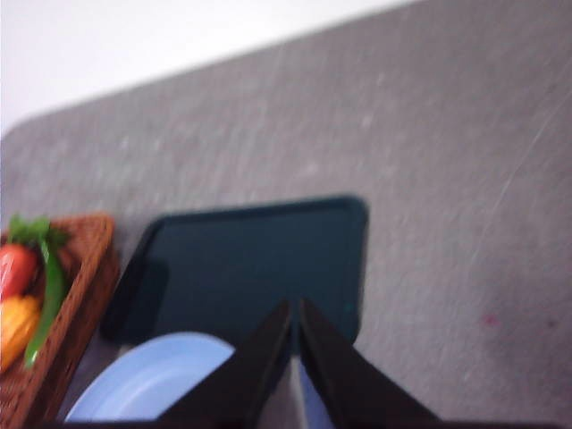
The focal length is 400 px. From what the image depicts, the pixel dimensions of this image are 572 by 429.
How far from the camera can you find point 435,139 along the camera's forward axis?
1.352ft

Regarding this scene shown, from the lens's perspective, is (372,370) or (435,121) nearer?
(372,370)

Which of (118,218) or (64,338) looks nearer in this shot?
(64,338)

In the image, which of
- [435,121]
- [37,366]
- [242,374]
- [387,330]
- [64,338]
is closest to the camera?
[242,374]

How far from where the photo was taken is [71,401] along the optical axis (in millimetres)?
379

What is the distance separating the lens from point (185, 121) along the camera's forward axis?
0.631m

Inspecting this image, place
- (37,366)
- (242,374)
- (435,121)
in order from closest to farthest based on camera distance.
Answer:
(242,374), (37,366), (435,121)

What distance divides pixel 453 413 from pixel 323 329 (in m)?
0.210

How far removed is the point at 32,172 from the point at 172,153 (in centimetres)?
31.4

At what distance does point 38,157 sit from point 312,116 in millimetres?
545

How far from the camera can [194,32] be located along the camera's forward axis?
0.686 metres

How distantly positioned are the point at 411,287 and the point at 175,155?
391 mm

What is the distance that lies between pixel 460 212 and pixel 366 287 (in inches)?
4.12

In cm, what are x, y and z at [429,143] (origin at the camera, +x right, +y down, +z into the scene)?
(13.8, -7.1, 41.2)

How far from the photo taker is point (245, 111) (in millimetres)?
582

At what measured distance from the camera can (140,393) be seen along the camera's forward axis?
34.7cm

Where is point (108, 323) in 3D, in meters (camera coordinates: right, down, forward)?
(-0.188, 0.112, 0.412)

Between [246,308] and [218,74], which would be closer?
[246,308]

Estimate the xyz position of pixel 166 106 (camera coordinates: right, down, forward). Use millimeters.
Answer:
(-215, -180, 685)

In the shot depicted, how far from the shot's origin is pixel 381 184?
1.317ft

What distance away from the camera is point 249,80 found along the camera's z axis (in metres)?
0.634

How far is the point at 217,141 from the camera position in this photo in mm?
558

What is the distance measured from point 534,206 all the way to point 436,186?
80mm
